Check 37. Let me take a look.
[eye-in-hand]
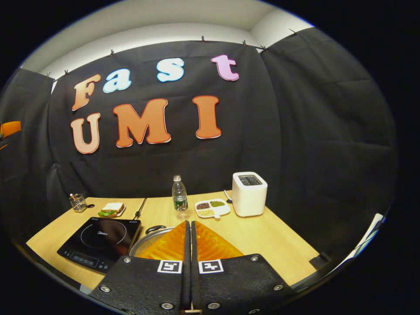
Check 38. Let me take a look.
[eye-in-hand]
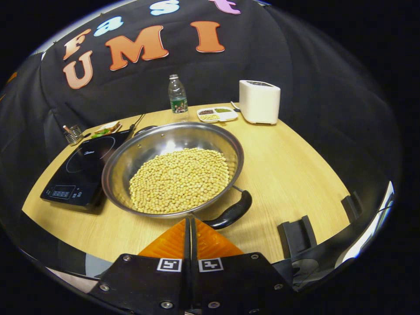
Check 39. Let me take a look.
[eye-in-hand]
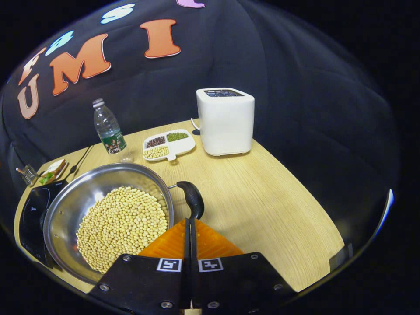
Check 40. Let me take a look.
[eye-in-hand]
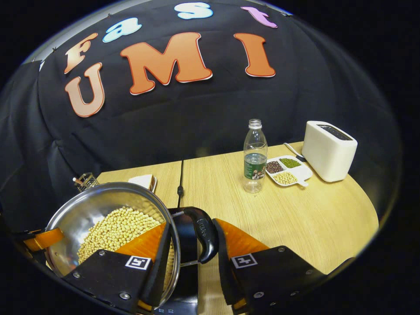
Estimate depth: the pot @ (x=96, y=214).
Approx. 17.7 cm.

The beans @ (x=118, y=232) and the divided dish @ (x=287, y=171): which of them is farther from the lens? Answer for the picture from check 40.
The divided dish.

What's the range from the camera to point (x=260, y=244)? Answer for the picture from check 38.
Approx. 15.7 cm.

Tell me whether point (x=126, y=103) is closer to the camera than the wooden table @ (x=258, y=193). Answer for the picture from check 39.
No.

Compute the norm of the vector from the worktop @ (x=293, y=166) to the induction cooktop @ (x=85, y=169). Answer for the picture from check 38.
Approx. 51.2 cm.

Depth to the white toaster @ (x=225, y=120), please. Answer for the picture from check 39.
Approx. 28.6 cm.

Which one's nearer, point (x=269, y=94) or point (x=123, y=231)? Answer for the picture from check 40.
Point (x=123, y=231).

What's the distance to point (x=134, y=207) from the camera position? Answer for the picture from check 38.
Approx. 19.8 cm.

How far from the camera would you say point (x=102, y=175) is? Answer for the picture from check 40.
Approx. 56.2 cm.

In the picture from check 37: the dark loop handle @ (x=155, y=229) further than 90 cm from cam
No.

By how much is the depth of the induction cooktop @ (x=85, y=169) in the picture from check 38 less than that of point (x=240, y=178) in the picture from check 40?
19.2 cm.

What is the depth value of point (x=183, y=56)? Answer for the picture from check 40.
Approx. 40.8 cm.

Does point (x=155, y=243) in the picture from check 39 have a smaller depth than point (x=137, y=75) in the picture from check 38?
Yes.

